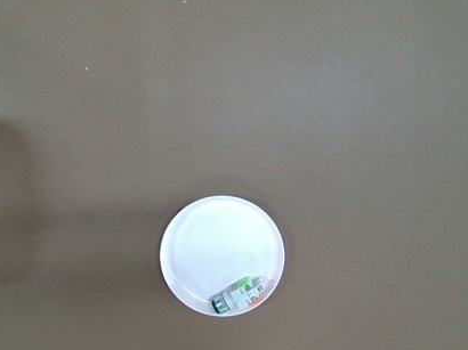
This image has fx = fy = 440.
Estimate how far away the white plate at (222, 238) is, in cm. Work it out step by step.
True size ~ 18.6 cm
Opposite edges: (160, 256), (284, 256)
Apparent size = 284 - 160 = 124 px
Distance from the camera = focal length * true size / apparent size = 440 * 18.6 / 124 = 66.0 cm
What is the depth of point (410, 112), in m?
0.631
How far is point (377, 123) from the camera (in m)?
0.635
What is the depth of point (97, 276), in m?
0.685
